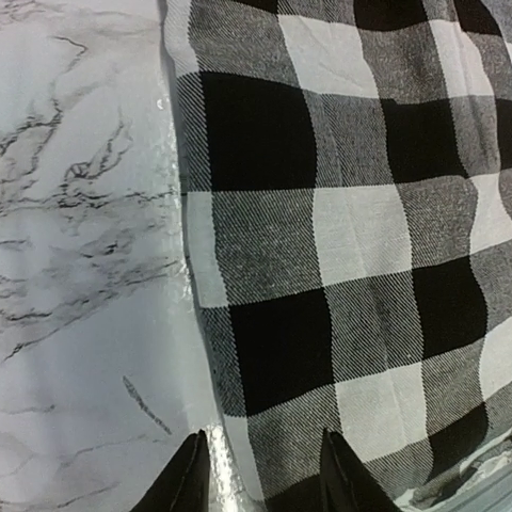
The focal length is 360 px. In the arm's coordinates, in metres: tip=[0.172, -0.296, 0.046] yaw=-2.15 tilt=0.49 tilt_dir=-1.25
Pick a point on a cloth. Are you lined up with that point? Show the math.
Cloth: at (390, 154)
Going straight down, the gripper lands at: (234, 400)
Offset right in the picture: about 0.070 m
Offset up in the picture: about 0.096 m
Picture right, in the arm's axes = (cos(yaw), sin(yaw)) = (cos(-2.15), sin(-2.15)) = (-0.547, -0.837)
Picture up, in the arm's axes = (-sin(yaw), cos(yaw)) = (0.837, -0.547)
Move = offset right * picture right + offset up * picture up = 0.070 * (-0.547, -0.837) + 0.096 * (0.837, -0.547) = (0.042, -0.111) m
New position = tip + move = (0.172, -0.296) + (0.042, -0.111) = (0.214, -0.407) m
Distance to move = sqrt(0.042^2 + (-0.111)^2) = 0.119 m
Lined up (within 0.02 m)? 0.119 >= 0.02, so no
